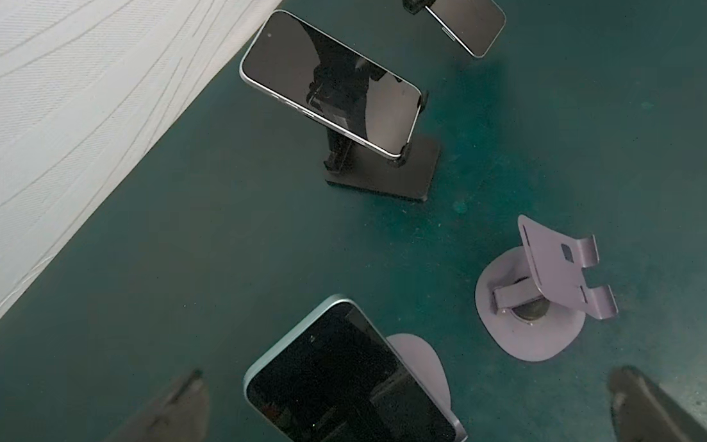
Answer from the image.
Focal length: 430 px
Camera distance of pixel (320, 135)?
About 49.4 centimetres.
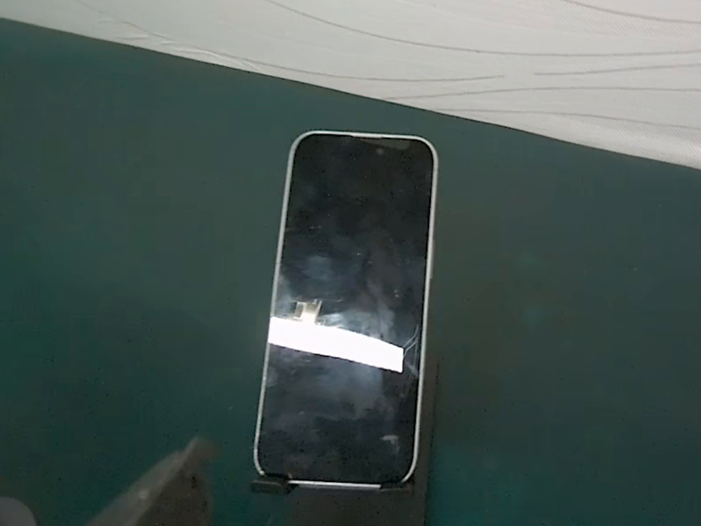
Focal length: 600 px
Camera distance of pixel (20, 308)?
About 47.6 centimetres.
